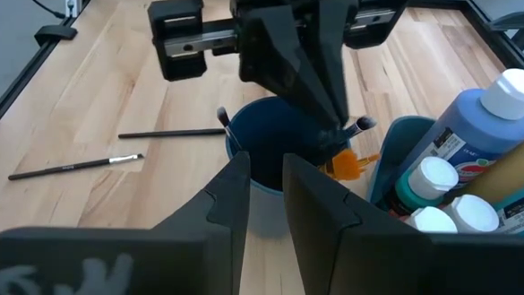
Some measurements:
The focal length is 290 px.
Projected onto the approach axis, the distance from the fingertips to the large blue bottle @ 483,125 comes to 0.09 m.
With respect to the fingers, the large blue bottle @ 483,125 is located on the right.
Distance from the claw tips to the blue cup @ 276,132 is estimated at 0.13 m.
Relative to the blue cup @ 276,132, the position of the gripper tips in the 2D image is lower.
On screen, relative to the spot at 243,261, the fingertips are higher.
